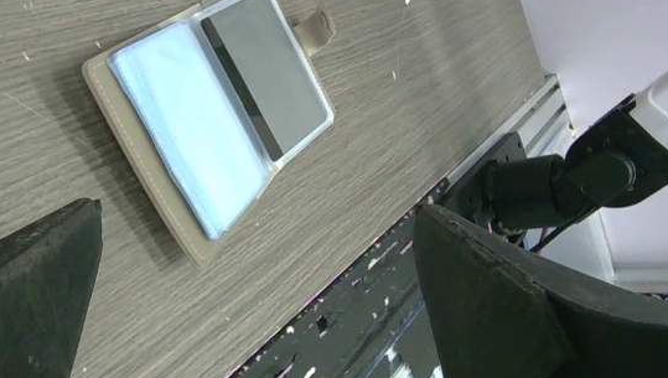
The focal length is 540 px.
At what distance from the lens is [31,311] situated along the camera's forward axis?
100 millimetres

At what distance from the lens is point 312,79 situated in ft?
1.048

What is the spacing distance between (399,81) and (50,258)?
13.98 inches

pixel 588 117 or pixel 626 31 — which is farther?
pixel 588 117

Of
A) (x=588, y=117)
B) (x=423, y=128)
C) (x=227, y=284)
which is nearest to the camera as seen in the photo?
(x=227, y=284)

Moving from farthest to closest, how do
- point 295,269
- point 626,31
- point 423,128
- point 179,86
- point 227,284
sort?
point 626,31 → point 423,128 → point 295,269 → point 227,284 → point 179,86

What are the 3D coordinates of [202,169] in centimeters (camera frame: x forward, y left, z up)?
(24.2, 6.1, 0.9)

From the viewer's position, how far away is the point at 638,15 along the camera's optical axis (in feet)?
2.166

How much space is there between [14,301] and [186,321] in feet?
0.539

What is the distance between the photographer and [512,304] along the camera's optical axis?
0.097m

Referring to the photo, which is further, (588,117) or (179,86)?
(588,117)

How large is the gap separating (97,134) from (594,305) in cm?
20.4

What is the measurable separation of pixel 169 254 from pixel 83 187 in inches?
2.04

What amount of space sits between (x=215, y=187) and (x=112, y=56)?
0.075m

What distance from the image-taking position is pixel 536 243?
51.8 cm

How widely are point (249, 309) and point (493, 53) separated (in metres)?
0.432

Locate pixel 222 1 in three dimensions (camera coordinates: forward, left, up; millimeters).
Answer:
(275, 60, 100)

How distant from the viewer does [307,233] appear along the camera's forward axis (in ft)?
1.063

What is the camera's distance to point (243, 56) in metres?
0.280

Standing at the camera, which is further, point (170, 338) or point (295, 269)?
point (295, 269)

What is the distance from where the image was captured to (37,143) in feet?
0.667

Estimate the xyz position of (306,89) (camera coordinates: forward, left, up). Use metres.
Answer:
(0.313, 0.017, 0.059)

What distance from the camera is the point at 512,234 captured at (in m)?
0.503
